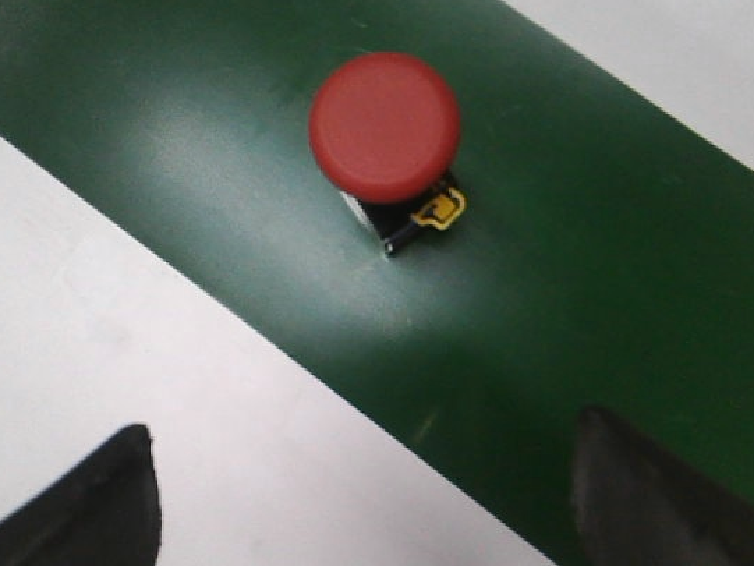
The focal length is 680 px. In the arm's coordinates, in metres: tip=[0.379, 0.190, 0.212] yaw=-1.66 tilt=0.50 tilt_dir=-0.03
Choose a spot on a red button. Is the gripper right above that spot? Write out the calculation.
Red button: pixel (385, 124)
Spot straight below the gripper: (385, 424)
Gap right in the image ≈ 0.004 m
Gap up in the image ≈ 0.073 m
Image right, in the arm's axes = (cos(yaw), sin(yaw)) = (cos(-1.66), sin(-1.66)) = (-0.089, -0.996)
Image up, in the arm's axes = (-sin(yaw), cos(yaw)) = (0.996, -0.089)
Move = gap right × image right + gap up × image up = 0.004 × (-0.089, -0.996) + 0.073 × (0.996, -0.089) = (0.072, -0.010) m
Goal = tip + move = (0.379, 0.190) + (0.072, -0.010) = (0.451, 0.180) m
Length of the move = √(0.072² + (-0.010)²) = 0.073 m
Lined up (within 0.02 m)? 0.073 ≥ 0.02, so no
